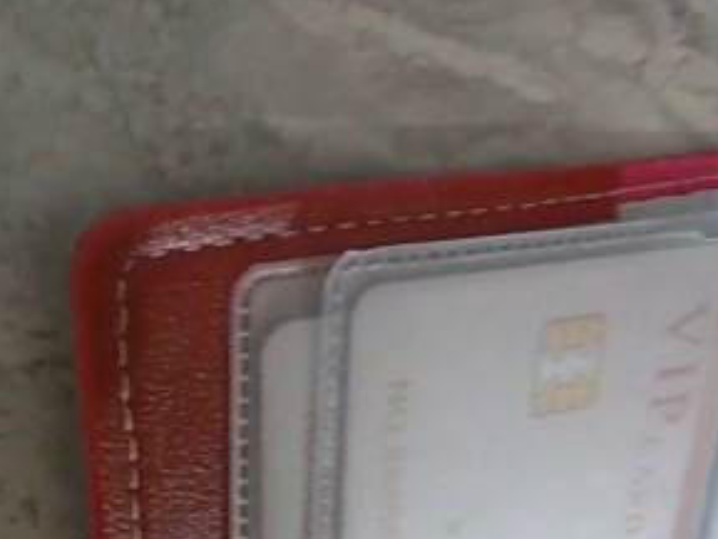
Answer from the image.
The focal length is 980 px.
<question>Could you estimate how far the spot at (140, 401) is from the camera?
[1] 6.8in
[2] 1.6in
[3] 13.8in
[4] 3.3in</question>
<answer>[4]</answer>
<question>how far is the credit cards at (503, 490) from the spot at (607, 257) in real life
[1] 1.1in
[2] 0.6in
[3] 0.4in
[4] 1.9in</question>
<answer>[1]</answer>
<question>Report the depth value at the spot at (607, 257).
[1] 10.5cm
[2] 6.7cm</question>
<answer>[1]</answer>
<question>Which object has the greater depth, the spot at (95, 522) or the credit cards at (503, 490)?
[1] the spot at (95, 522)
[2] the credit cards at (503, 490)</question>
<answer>[2]</answer>
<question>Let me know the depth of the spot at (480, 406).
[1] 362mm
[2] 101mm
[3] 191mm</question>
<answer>[2]</answer>
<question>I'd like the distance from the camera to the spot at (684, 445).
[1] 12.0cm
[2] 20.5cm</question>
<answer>[1]</answer>
